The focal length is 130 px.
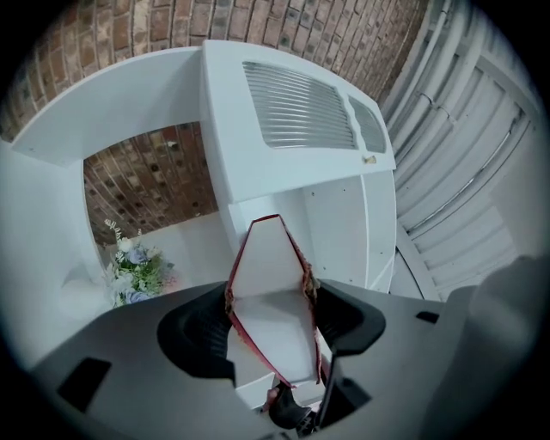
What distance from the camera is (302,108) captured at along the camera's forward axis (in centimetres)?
20.0

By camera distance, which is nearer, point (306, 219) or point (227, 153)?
point (227, 153)

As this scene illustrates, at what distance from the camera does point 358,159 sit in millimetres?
260

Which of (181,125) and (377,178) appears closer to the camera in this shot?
(181,125)

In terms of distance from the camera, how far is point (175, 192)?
60.9 cm

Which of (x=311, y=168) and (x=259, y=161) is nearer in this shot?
(x=259, y=161)

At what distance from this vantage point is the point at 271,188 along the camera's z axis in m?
0.166

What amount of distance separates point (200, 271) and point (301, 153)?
3.122 ft

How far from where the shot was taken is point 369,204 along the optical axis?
561 mm

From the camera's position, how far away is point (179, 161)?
490 millimetres

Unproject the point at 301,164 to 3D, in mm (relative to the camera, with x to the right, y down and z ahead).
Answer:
(39, -80, 184)

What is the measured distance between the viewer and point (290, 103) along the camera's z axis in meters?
0.188

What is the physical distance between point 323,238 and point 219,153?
46.3 cm

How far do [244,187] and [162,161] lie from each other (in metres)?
0.589

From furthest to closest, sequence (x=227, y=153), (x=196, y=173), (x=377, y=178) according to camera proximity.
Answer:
(x=196, y=173), (x=377, y=178), (x=227, y=153)

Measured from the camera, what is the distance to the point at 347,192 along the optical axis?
13.50 inches

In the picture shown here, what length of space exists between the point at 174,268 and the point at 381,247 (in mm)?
1263

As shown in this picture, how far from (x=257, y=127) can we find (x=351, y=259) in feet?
1.489

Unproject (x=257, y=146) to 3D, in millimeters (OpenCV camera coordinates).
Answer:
(-22, -92, 152)

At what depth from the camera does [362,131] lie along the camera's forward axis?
0.290 meters

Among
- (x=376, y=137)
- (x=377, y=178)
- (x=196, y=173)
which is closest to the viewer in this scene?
(x=376, y=137)

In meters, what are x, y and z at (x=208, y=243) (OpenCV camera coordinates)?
(-0.465, 0.177, 0.842)

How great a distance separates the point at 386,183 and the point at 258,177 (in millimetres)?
618
